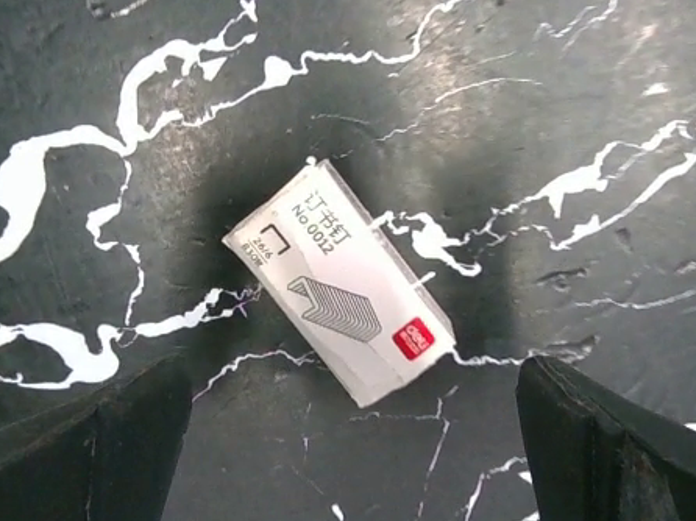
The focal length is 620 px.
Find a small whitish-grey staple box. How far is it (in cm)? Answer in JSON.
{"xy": [312, 244], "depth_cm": 13.9}
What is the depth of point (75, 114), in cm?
14.8
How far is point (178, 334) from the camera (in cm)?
16.5
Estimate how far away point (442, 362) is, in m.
0.17
